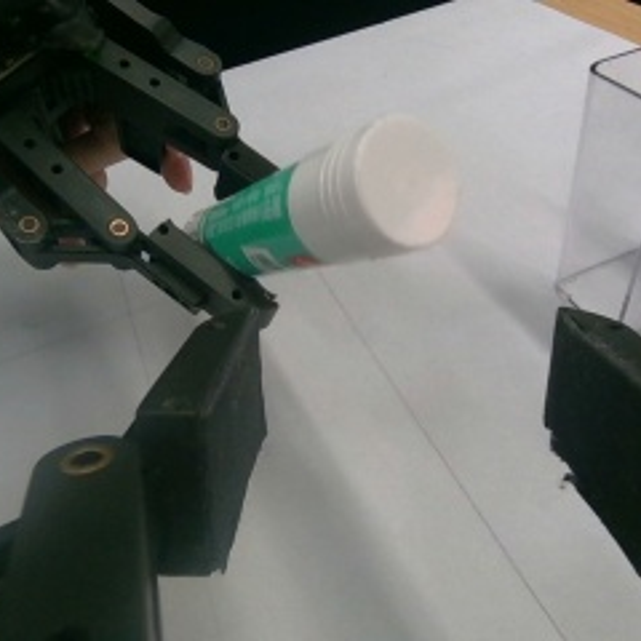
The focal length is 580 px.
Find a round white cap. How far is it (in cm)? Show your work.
Position in the image: (404, 182)
Edges: (299, 234), (452, 157)
Apparent size = √((452 - 299)² + (234 - 157)²) = 171 px
Actual size ≈ 3.7 cm
Depth = focal length · actual size / apparent size = 580 · 3.7 / 171 = 12.5 cm
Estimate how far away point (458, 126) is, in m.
0.371
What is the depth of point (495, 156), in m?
0.343
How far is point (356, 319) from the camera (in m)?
0.266
